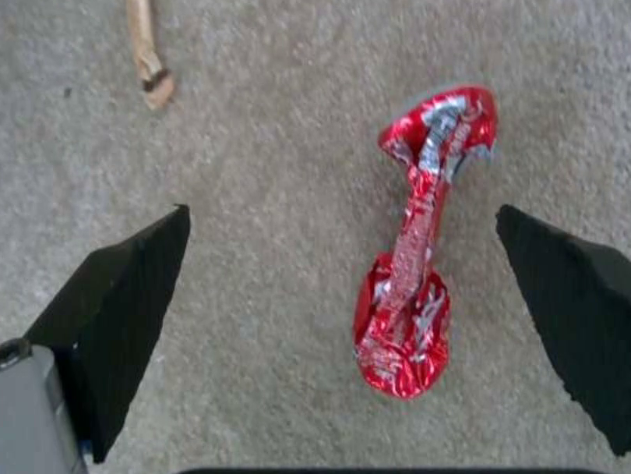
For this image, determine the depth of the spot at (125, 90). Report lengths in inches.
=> 10.9 inches from the camera.
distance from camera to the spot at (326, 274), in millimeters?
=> The depth is 246 millimeters.
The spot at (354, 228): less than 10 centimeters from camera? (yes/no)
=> No.
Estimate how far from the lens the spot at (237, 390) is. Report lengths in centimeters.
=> Looks like 26.2 centimeters.
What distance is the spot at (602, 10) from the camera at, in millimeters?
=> Maybe 205 millimeters.
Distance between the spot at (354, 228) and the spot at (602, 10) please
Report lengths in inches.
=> ~6.6 inches
